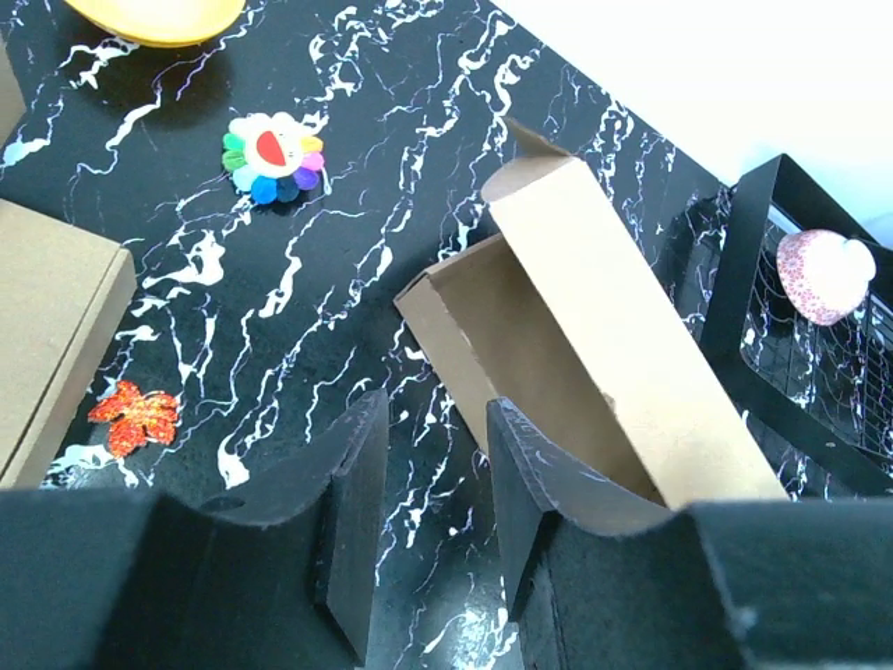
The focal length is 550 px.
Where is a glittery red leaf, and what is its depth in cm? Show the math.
Location: (137, 418)
Endpoints: (125, 382), (142, 444)
Span in the image = √((142 - 125)² + (444 - 382)²) = 64 px
Physical span ≈ 3.9 cm
Distance = focal length · physical span / span in the image = 550 · 3.9 / 64 = 33.5 cm
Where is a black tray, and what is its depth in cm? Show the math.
Location: (816, 383)
Endpoints: (796, 164), (796, 447)
Span in the image = 447 - 164 = 283 px
Physical span ≈ 31.1 cm
Distance = focal length · physical span / span in the image = 550 · 31.1 / 283 = 60.4 cm
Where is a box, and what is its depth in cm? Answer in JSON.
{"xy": [532, 338], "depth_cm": 43.8}
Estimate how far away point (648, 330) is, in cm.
28.4
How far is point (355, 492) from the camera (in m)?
0.101
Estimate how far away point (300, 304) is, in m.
0.388
